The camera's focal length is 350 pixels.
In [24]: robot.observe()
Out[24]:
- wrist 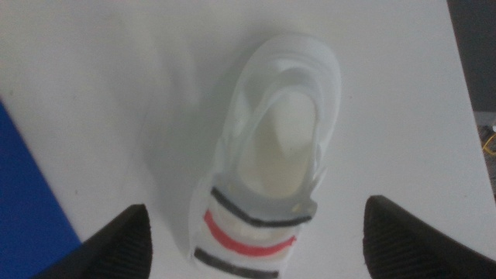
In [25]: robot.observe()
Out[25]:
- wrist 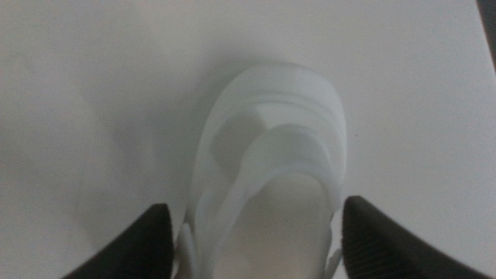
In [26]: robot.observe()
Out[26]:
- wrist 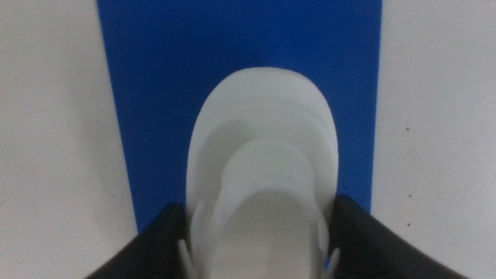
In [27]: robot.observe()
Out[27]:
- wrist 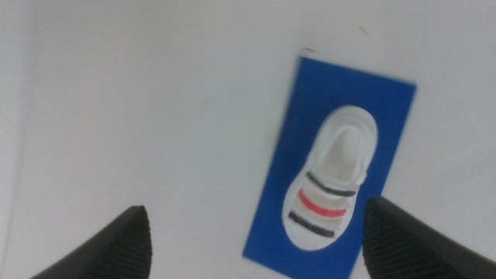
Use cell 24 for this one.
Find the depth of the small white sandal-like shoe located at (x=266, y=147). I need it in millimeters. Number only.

180

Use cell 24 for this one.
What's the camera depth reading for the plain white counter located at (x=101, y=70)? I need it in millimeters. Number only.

179

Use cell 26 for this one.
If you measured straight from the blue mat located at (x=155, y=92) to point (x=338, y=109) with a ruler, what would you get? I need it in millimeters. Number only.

77

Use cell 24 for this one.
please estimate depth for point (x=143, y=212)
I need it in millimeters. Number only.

111

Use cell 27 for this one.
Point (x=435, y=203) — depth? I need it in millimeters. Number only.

295

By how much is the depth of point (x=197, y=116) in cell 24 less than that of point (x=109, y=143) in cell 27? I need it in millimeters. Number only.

203

